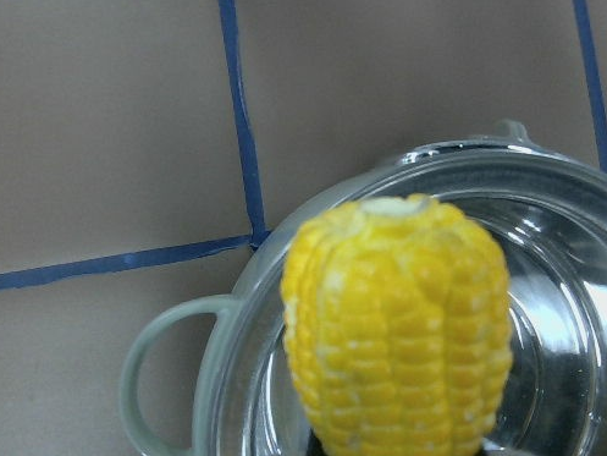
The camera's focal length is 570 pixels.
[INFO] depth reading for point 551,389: 32.7 cm
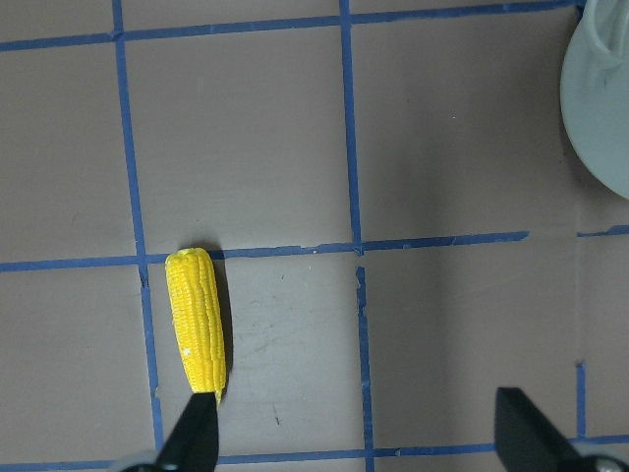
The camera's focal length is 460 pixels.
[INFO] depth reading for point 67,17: 48.7 cm
